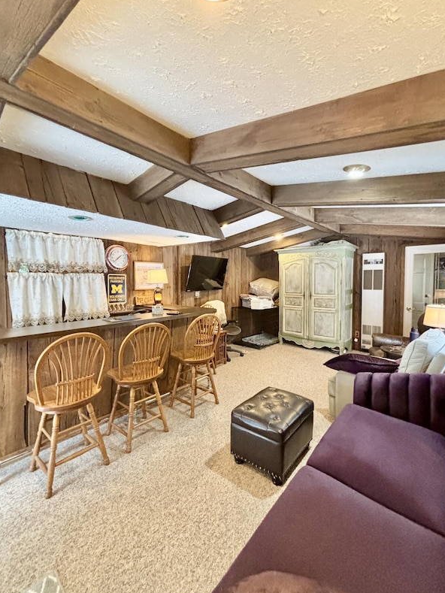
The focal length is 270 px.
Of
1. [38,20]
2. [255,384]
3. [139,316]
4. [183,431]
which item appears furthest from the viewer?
[255,384]

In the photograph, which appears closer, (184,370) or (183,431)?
(183,431)

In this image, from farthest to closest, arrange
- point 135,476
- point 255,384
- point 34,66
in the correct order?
point 255,384, point 135,476, point 34,66

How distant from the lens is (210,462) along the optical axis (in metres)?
2.23

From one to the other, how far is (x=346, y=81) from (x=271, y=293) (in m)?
5.17

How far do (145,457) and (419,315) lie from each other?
4952 mm

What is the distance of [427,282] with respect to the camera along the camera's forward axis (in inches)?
189

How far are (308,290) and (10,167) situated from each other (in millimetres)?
4845

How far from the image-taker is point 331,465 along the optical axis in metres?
1.51

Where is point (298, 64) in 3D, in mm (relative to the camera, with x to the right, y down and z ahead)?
(303, -921, 1069)

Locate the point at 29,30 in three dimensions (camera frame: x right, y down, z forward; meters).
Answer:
(-0.57, -0.78, 0.80)

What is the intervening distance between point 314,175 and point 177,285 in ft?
9.55

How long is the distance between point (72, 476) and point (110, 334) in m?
1.20

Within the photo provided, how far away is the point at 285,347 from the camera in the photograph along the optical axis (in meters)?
5.71

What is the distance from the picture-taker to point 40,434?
2.07 meters

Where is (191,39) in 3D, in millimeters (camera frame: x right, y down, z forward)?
(-113, -932, 979)

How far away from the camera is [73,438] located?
256 centimetres

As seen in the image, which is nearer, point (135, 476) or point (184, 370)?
point (135, 476)

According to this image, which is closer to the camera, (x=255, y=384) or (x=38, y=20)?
(x=38, y=20)

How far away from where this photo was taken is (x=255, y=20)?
0.90 m

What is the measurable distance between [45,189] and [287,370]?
3801 millimetres

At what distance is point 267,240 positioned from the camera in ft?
18.9

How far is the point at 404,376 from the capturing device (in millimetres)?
2032
